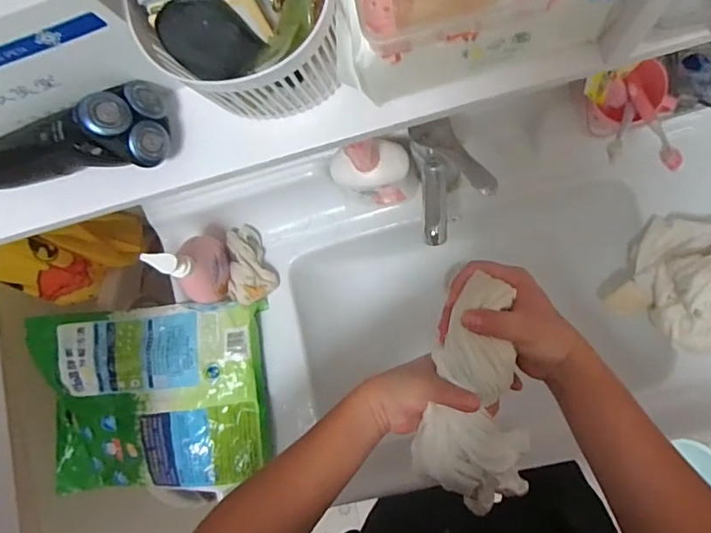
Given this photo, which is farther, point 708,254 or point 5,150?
point 708,254

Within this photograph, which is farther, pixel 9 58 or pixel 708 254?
pixel 708 254

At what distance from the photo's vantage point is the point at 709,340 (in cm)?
58.9

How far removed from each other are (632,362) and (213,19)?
654 millimetres

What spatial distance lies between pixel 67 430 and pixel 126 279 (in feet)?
0.740

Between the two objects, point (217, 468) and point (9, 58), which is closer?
point (9, 58)

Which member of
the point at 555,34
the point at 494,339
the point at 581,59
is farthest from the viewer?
the point at 494,339

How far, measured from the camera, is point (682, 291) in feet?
1.862

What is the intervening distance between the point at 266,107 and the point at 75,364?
548 millimetres

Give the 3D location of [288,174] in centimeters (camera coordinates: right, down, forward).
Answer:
(-9.1, -12.6, 70.0)

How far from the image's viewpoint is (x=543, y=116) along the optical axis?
623mm

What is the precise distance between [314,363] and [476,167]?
374 mm

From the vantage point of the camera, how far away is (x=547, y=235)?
0.751 meters

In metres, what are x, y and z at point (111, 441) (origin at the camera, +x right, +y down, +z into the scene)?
(-0.337, 0.243, 0.720)

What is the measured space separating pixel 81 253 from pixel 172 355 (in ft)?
0.627

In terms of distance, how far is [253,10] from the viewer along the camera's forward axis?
300 millimetres

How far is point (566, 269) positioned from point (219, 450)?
556 millimetres

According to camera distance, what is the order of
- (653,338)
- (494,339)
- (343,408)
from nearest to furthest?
(494,339), (343,408), (653,338)

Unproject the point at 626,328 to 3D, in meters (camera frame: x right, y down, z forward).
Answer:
(0.375, 0.086, 0.675)

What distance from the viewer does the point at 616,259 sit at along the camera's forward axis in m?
0.681

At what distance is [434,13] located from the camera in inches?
10.32

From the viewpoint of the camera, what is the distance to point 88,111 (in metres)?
0.328

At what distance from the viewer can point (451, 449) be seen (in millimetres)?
475
